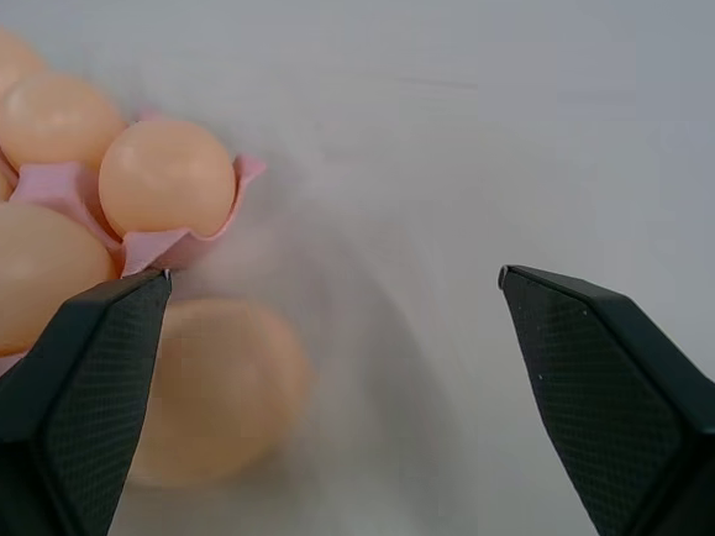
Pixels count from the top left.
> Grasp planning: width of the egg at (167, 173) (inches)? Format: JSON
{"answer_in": 1.6}
